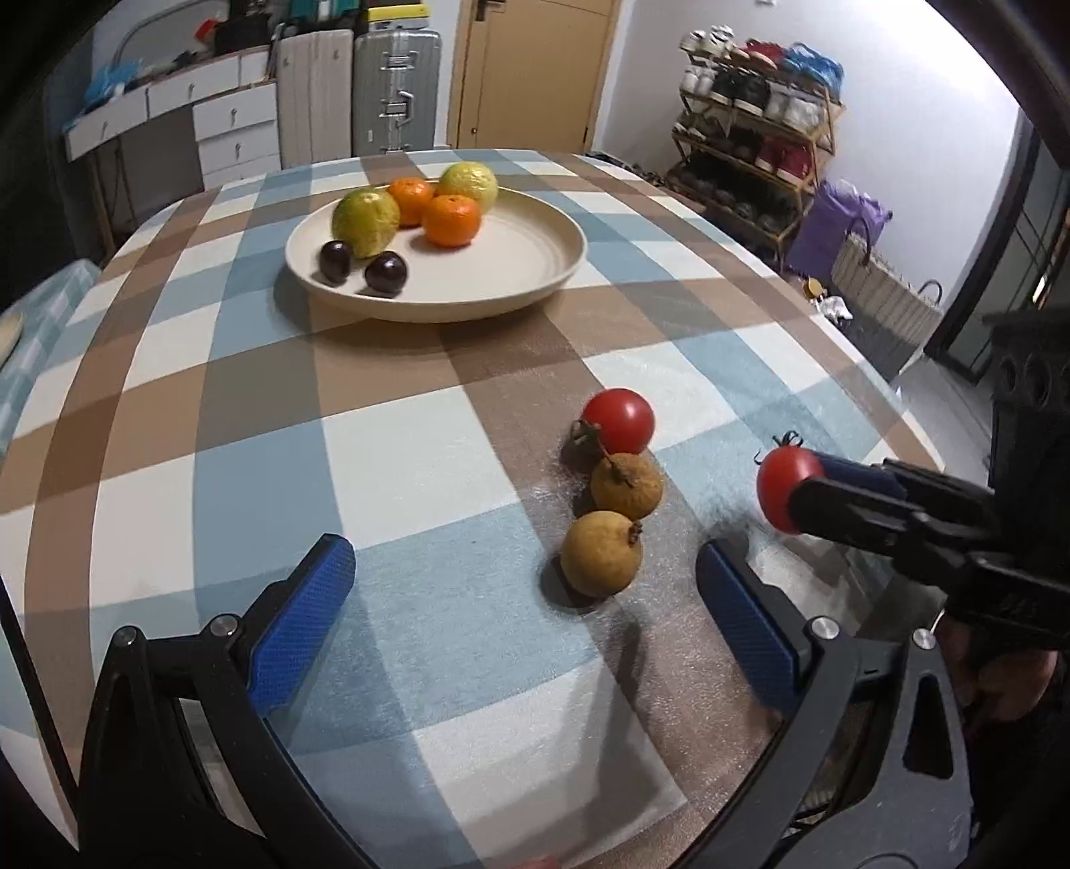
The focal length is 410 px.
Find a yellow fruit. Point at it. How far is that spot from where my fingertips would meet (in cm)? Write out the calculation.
Where the fingertips would meet: at (524, 526), depth ≈ 13.1 cm
Yellow fruit: at (626, 484), depth ≈ 13.8 cm
Forward = object depth - fingertip depth = 13.8 - 13.1 = 0.7 cm
Right of the fingertips ≈ 3.5 cm
Down from the fingertips ≈ -1.2 cm
Total distance = √(forward² + right² + down²) = √(0.7² + 3.5² + (-1.2)²) = 3.8 cm
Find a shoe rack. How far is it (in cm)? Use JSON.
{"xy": [819, 140], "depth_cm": 93.2}
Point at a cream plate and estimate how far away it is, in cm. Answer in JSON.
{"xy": [529, 245], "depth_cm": 28.5}
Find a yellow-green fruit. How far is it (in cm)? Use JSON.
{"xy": [600, 550], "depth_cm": 11.6}
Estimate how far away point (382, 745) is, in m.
0.09
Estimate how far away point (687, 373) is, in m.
0.22
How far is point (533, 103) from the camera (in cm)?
186.8
